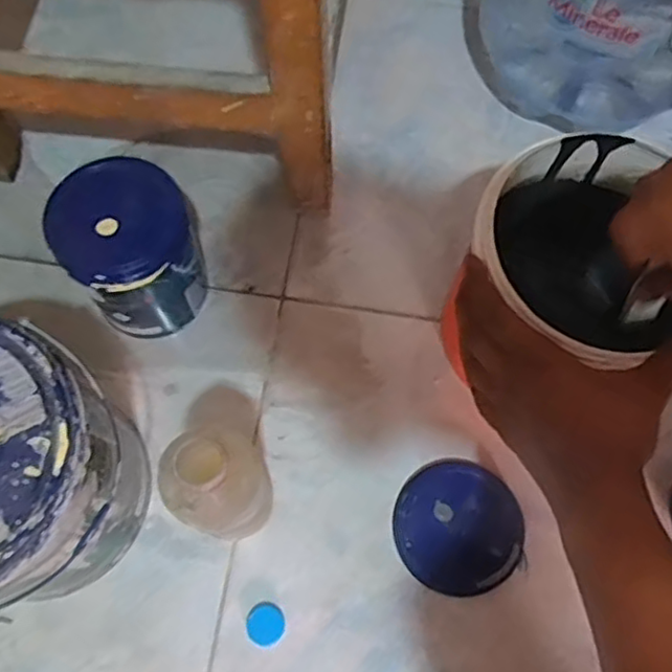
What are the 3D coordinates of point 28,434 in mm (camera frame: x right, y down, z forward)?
(-186, 60, 403)

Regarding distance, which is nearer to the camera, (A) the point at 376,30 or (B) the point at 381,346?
(B) the point at 381,346

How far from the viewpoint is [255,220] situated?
68.3 centimetres

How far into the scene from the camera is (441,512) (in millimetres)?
572

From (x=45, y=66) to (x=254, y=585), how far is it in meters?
0.460

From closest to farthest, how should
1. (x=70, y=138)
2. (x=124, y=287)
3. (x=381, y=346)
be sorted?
1. (x=124, y=287)
2. (x=381, y=346)
3. (x=70, y=138)

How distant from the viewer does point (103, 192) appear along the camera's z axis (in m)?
0.529

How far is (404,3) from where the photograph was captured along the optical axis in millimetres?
790

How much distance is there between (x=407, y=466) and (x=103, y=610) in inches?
11.10

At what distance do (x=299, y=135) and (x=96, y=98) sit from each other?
0.170 m

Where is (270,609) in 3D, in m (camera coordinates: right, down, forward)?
(-0.054, 0.226, 0.551)

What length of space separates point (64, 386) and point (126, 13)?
53.3cm

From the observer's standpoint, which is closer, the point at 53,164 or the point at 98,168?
the point at 98,168

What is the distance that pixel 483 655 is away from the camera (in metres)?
0.546

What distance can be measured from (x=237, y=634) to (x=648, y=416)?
0.361m

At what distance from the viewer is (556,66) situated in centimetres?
70.0

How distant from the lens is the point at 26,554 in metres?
0.385

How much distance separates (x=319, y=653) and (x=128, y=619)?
0.522ft

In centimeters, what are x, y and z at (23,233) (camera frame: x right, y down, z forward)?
(-31.5, -10.3, 67.3)

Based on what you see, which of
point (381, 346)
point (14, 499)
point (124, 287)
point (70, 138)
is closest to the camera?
point (14, 499)

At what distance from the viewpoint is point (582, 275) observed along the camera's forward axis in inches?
25.22

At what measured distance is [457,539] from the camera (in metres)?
0.566

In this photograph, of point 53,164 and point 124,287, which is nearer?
point 124,287
